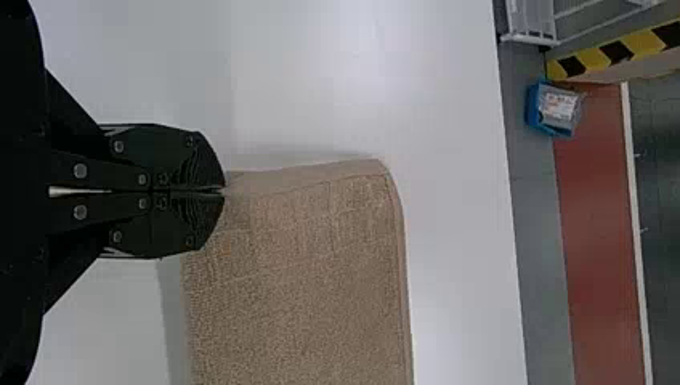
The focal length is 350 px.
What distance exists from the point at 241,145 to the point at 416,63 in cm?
18.4

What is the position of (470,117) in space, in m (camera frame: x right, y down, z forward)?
(0.134, -0.075, 0.356)

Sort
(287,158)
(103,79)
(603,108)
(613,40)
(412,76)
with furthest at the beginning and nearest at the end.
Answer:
1. (603,108)
2. (613,40)
3. (412,76)
4. (287,158)
5. (103,79)

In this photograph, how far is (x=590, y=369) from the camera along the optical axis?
196.8cm

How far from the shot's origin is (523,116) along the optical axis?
1696 millimetres

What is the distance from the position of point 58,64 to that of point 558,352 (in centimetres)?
226.6

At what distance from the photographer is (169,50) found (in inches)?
8.97

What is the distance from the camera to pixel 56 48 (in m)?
0.199

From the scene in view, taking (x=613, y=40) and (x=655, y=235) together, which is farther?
(x=655, y=235)

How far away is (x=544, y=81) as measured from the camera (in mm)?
1680

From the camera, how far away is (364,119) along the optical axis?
0.979 feet

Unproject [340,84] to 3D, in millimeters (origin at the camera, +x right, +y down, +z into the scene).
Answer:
(1, -89, 288)

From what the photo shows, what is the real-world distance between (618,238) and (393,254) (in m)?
2.557

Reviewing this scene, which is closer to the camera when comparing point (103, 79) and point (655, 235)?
point (103, 79)

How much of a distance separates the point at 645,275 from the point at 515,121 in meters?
1.698

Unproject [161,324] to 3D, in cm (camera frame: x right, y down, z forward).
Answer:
(-11.7, 8.8, 22.5)

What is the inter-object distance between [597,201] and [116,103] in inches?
97.91

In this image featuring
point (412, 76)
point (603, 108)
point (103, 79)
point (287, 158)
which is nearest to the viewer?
point (103, 79)

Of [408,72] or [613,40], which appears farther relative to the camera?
[613,40]

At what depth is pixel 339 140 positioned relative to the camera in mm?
287

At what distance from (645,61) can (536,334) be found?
4.825 feet

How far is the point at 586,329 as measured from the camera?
1952mm

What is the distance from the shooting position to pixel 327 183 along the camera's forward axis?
0.259 meters
